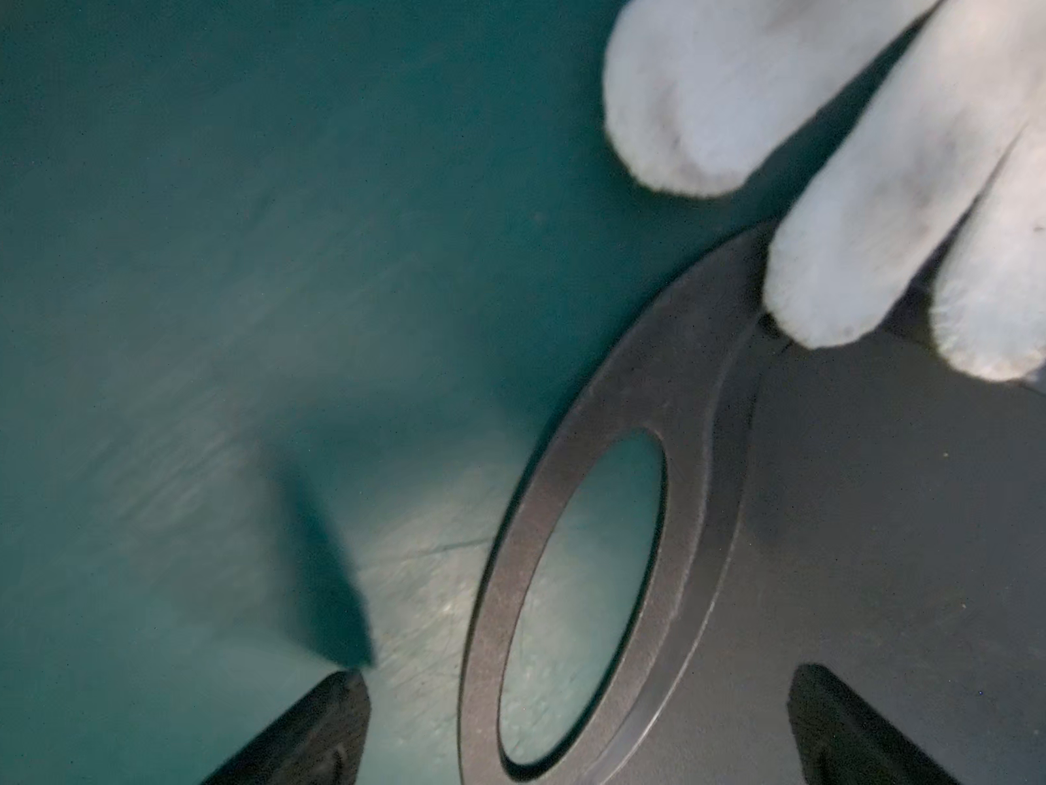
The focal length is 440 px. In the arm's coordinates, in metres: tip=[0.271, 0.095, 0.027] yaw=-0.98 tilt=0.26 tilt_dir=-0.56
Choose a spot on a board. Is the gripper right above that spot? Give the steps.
Board: pixel (913, 543)
Going straight down, the gripper lands at: (571, 621)
Error right in the image ≈ 0.098 m
Error up in the image ≈ 0.006 m
Image right, in the arm's axes = (cos(yaw), sin(yaw)) = (cos(-0.98), sin(-0.98)) = (0.557, -0.830)
Image up, in the arm's axes = (-sin(yaw), cos(yaw)) = (0.830, 0.557)
Move = error right × image right + error up × image up = 0.098 × (0.557, -0.830) + 0.006 × (0.830, 0.557) = (0.060, -0.078) m
New position = tip + move = (0.271, 0.095) + (0.060, -0.078) = (0.331, 0.017) m
Length of the move = √(0.060² + (-0.078)²) = 0.098 m
Lined up (within 0.02 m)? 0.098 ≥ 0.02, so no
